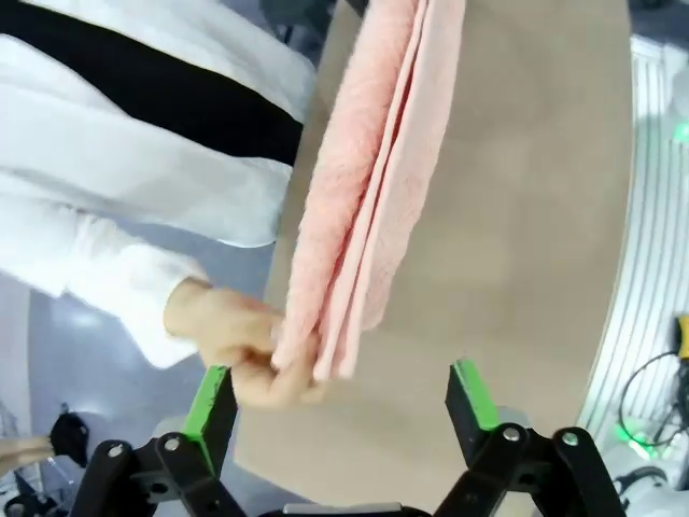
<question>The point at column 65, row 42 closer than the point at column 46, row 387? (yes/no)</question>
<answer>Yes</answer>
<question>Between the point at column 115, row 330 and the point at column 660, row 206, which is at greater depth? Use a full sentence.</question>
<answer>Given the point at column 115, row 330 and the point at column 660, row 206, the farther one from the lens is the point at column 115, row 330.</answer>
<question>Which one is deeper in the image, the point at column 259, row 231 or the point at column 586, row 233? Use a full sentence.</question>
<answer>Of the point at column 586, row 233 and the point at column 259, row 231, the more distant from the viewpoint is the point at column 259, row 231.</answer>
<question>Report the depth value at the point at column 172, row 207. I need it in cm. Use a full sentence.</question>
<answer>The distance from the camera to the point at column 172, row 207 is 51.1 centimeters.</answer>
